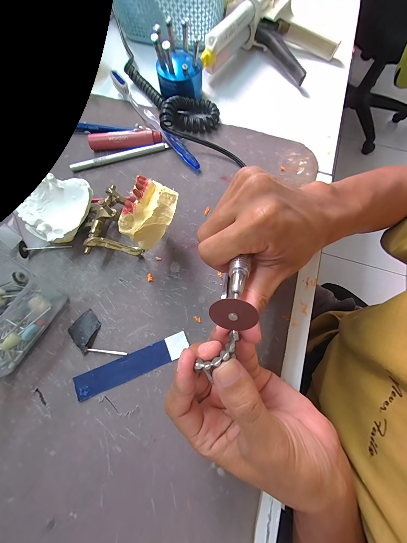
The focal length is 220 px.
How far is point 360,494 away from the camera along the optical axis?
0.178 m

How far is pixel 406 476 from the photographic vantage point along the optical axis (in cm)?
15.5

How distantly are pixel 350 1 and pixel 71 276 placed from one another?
0.665m

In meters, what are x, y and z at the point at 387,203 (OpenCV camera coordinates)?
(0.203, -0.075, 0.246)

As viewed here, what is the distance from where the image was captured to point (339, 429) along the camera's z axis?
0.740ft

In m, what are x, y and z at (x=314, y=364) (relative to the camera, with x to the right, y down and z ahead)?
(0.186, 0.156, 0.374)

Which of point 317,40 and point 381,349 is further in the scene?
point 317,40

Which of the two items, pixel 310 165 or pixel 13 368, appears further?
pixel 310 165

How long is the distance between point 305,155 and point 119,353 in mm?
311

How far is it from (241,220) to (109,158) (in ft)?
0.709

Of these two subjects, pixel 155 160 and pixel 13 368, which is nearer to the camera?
pixel 13 368

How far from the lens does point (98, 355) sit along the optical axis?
0.204 metres

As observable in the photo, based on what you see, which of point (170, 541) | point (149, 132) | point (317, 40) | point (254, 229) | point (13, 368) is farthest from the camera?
point (317, 40)

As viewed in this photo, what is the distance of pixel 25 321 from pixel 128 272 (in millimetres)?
99

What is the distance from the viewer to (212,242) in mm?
149

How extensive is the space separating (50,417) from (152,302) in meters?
0.126

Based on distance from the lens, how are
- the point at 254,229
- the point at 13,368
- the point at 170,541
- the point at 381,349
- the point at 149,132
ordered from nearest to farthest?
1. the point at 254,229
2. the point at 170,541
3. the point at 13,368
4. the point at 381,349
5. the point at 149,132

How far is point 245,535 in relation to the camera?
0.165 metres

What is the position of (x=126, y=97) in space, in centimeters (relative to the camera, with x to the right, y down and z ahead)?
(-10.5, -23.9, 30.6)

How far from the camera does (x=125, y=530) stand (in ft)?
0.543

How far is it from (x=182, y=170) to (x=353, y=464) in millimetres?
338

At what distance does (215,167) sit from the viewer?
10.82 inches

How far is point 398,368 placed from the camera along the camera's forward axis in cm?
19.3
